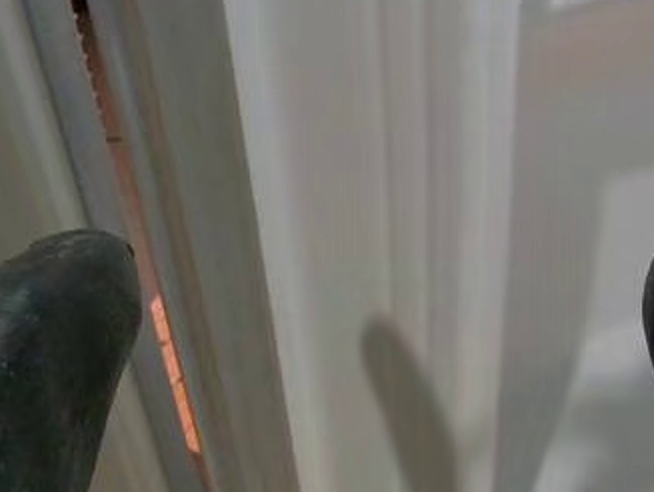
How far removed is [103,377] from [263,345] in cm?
14.2

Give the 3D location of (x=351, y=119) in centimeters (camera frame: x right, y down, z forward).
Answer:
(0.5, -2.8, 18.2)

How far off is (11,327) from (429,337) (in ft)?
0.528

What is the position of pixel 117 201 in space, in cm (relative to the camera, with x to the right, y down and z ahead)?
(-6.5, -1.4, 24.9)

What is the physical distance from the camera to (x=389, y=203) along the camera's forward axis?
0.643ft

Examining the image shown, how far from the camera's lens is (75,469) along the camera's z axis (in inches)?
3.16

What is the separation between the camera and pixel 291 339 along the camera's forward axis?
222mm

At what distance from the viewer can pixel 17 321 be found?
7.2 centimetres

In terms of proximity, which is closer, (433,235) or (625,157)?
(433,235)

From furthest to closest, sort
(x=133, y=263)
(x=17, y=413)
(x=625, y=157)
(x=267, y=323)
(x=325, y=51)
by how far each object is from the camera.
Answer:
(x=625, y=157) → (x=267, y=323) → (x=325, y=51) → (x=133, y=263) → (x=17, y=413)

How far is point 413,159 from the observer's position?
18.7cm

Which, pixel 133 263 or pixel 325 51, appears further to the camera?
pixel 325 51

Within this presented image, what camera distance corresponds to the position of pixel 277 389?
0.235m

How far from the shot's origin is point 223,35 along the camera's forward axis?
0.170 meters

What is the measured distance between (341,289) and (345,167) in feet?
0.123

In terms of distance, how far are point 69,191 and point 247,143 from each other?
0.296 feet

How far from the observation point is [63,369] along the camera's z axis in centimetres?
7.6

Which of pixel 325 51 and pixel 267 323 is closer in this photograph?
pixel 325 51

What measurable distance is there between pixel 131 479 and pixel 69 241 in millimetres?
265

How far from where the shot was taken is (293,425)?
24.1 centimetres

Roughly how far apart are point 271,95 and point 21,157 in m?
0.104

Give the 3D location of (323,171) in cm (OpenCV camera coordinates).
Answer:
(-0.1, -1.7, 19.0)

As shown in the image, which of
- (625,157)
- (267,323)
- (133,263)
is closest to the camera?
(133,263)
